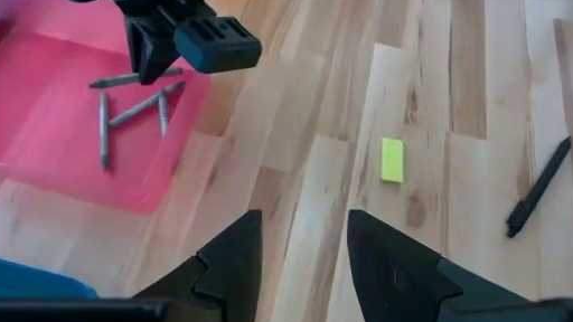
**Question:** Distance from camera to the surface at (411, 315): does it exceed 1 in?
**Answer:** yes

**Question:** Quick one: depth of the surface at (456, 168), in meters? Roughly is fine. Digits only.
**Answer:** 0.37

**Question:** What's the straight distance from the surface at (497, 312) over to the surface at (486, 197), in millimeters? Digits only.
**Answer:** 352

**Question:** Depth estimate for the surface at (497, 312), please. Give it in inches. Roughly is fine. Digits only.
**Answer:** 2

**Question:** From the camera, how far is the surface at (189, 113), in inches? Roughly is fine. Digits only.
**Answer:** 14

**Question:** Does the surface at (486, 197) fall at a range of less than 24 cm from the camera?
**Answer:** no

